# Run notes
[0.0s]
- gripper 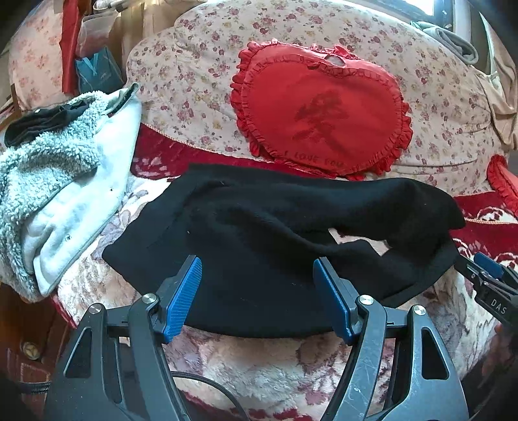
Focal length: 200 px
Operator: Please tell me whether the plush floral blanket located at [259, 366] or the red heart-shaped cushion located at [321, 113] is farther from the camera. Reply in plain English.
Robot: Of the plush floral blanket located at [259, 366] and the red heart-shaped cushion located at [321, 113], the one farther from the camera is the red heart-shaped cushion.
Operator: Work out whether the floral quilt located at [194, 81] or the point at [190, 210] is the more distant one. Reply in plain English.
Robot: Comparing the floral quilt located at [194, 81] with the point at [190, 210], the object at greater depth is the floral quilt located at [194, 81].
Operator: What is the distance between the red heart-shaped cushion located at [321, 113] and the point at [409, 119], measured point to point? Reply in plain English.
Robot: Taking depth into account, the red heart-shaped cushion located at [321, 113] and the point at [409, 119] are 245 millimetres apart.
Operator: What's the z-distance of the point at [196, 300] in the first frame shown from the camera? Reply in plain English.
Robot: The distance between the lens and the point at [196, 300] in the first frame shown is 180 millimetres.
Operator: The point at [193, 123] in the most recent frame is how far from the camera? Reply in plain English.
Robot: The point at [193, 123] in the most recent frame sits 522 millimetres from the camera.
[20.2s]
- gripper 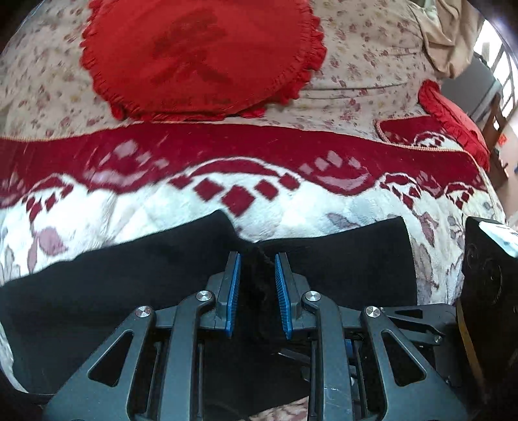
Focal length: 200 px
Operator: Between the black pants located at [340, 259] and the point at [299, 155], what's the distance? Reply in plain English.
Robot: The distance of the black pants located at [340, 259] from the point at [299, 155] is about 148 millimetres.
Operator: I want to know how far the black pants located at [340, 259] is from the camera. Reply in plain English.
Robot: Measured from the camera, the black pants located at [340, 259] are 144 millimetres away.
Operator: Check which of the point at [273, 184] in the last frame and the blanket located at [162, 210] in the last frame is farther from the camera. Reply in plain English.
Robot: Of the two, the point at [273, 184] in the last frame and the blanket located at [162, 210] in the last frame, the farther is the point at [273, 184] in the last frame.
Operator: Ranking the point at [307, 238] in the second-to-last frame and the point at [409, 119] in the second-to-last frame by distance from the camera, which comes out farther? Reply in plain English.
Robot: Comparing how far the point at [307, 238] in the second-to-last frame and the point at [409, 119] in the second-to-last frame are from the camera, the farther is the point at [409, 119] in the second-to-last frame.
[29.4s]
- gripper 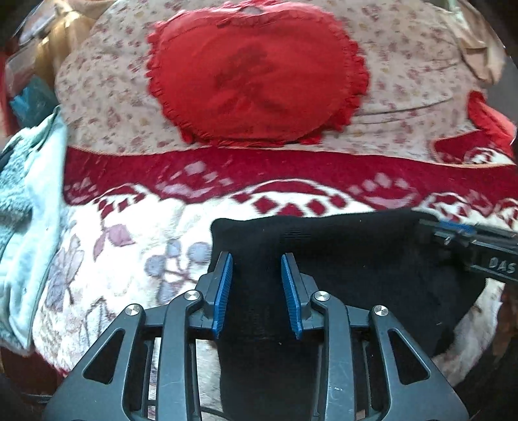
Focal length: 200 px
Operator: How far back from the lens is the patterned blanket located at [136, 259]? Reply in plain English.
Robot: The patterned blanket located at [136, 259] sits 185 millimetres from the camera.
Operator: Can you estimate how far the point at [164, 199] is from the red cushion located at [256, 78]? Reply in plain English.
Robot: The red cushion located at [256, 78] and the point at [164, 199] are 235 millimetres apart.
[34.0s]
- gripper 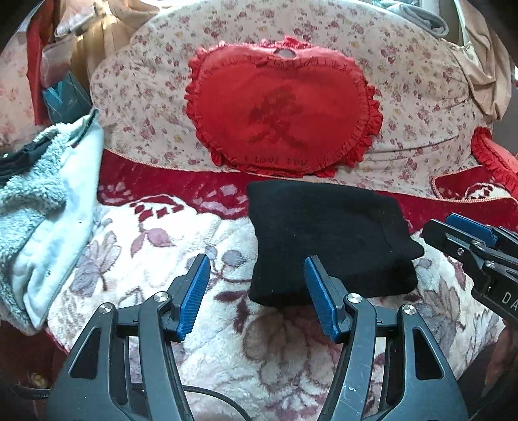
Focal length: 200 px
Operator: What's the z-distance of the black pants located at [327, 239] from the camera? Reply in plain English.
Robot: The black pants located at [327, 239] appear at a camera distance of 202 millimetres.
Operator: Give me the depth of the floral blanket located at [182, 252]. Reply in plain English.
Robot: From where the picture was taken, the floral blanket located at [182, 252] is about 244 millimetres away.
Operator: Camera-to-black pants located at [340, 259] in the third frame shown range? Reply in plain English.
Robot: The picture puts the black pants located at [340, 259] in the third frame shown at a depth of 129 millimetres.
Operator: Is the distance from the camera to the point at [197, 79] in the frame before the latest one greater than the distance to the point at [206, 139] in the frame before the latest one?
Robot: no
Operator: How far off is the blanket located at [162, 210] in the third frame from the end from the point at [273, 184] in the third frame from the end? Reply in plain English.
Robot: Between the point at [273, 184] in the third frame from the end and the blanket located at [162, 210] in the third frame from the end, the distance is 114 millimetres.
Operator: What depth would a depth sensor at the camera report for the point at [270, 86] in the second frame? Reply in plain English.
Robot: Looking through the camera, the point at [270, 86] in the second frame is about 291 millimetres away.
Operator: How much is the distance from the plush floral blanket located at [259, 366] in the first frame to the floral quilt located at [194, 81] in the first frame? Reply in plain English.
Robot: The Euclidean distance from the plush floral blanket located at [259, 366] in the first frame to the floral quilt located at [194, 81] in the first frame measures 669 millimetres.
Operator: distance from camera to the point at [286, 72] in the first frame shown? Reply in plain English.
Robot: Relative to the camera, the point at [286, 72] in the first frame shown sits at a depth of 332 millimetres.
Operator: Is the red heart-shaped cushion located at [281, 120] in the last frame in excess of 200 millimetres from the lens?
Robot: yes
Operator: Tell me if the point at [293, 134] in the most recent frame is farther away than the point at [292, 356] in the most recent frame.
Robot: yes
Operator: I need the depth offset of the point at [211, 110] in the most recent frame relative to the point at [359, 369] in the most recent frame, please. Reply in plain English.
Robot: How much farther the point at [211, 110] in the most recent frame is than the point at [359, 369] in the most recent frame from the camera: 325 millimetres.
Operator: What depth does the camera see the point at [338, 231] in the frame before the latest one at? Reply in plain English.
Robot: Seen from the camera, the point at [338, 231] in the frame before the latest one lies at a depth of 127 millimetres.
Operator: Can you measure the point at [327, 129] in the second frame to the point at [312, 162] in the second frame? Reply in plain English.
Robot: The point at [312, 162] in the second frame lies at a distance from the point at [327, 129] in the second frame of about 180 millimetres.
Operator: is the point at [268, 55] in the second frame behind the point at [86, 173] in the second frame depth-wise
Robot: yes
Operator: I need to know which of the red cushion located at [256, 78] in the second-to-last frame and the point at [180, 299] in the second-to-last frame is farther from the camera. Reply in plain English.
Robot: When the red cushion located at [256, 78] in the second-to-last frame and the point at [180, 299] in the second-to-last frame are compared by camera distance, the farther is the red cushion located at [256, 78] in the second-to-last frame.
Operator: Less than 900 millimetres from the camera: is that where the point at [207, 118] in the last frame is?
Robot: yes
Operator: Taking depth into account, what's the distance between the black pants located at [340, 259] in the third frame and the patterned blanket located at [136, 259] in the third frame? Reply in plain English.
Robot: As the crow flies, the black pants located at [340, 259] in the third frame to the patterned blanket located at [136, 259] in the third frame is 199 millimetres.
